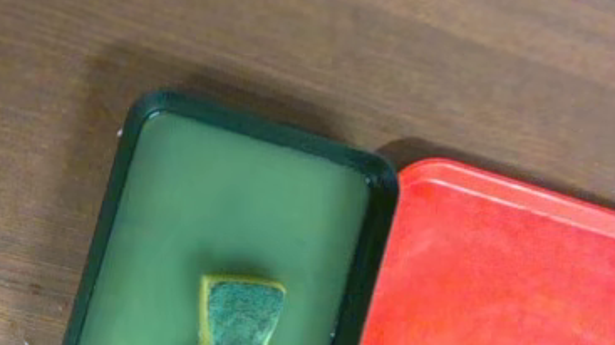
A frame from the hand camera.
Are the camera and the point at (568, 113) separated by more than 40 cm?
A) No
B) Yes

B) Yes

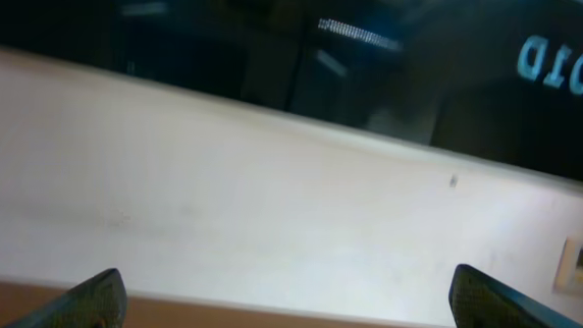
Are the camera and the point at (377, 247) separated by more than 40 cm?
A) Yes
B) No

A) Yes

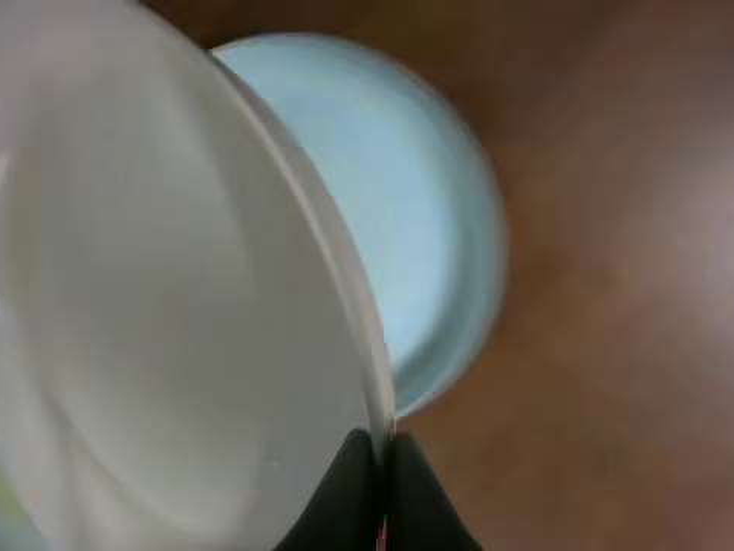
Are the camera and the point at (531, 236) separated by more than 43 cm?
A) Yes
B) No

B) No

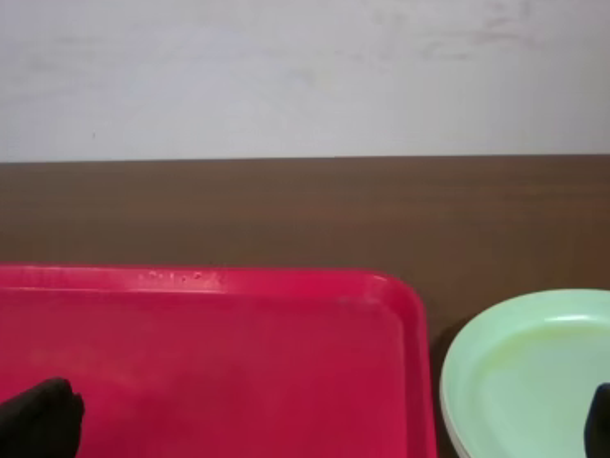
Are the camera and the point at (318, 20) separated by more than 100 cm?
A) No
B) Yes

A) No

